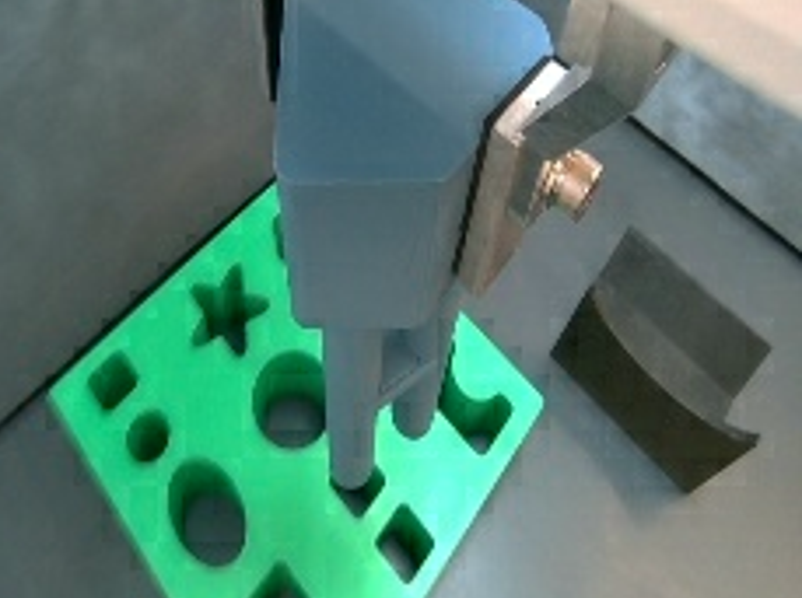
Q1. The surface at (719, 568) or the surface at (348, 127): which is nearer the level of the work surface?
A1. The surface at (719, 568).

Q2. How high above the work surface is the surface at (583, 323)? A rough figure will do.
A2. 5 centimeters.

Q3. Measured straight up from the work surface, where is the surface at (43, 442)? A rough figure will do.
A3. 0 centimeters.

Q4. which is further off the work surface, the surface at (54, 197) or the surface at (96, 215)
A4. The surface at (54, 197).

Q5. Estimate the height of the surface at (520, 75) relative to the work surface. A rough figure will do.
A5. 30 centimeters.

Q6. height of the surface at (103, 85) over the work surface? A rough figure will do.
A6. 13 centimeters.

